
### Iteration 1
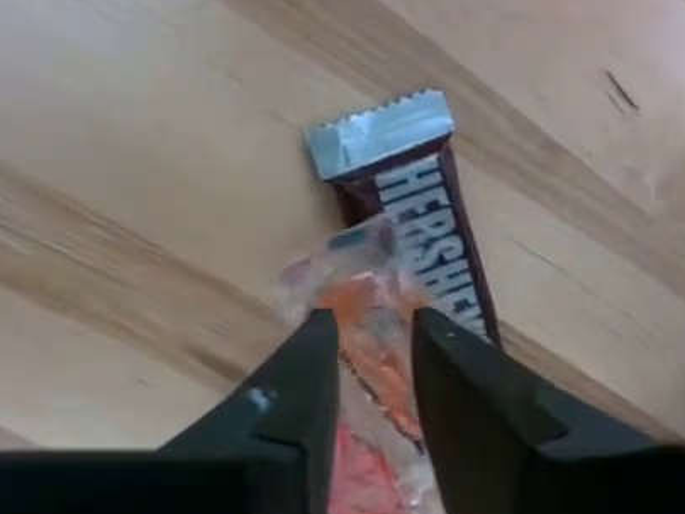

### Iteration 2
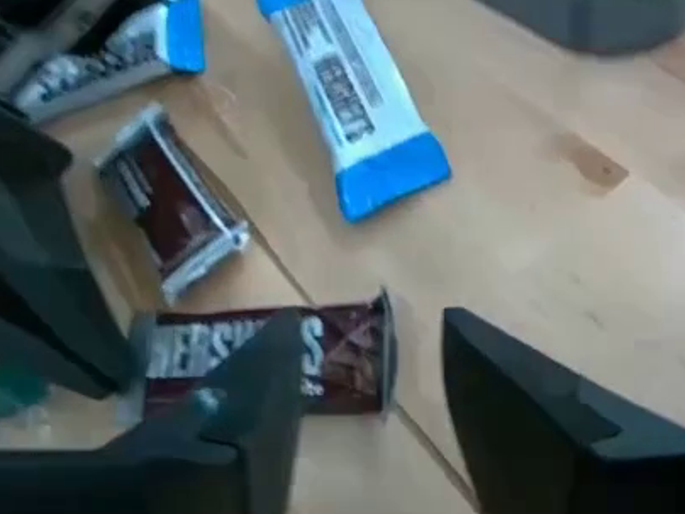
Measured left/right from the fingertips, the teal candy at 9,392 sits 11cm to the left.
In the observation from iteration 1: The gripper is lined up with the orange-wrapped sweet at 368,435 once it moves 0cm to the left and 4cm down.
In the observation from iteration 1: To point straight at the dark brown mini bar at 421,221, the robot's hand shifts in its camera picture up.
